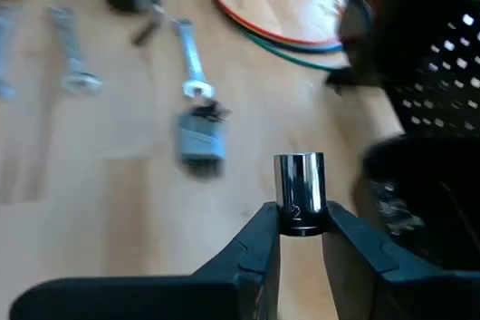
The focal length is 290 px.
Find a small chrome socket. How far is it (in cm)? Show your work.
Pixel: (298, 192)
Endpoints: (298, 153), (303, 236)
Size in pixels = √((303 - 298)² + (236 - 153)²) = 83 px
True size ≈ 2.7 cm
Distance = focal length × true size / size in pixels = 290 × 2.7 / 83 = 9.4 cm
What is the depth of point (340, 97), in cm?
37.1
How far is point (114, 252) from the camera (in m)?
0.215
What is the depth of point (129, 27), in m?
0.356
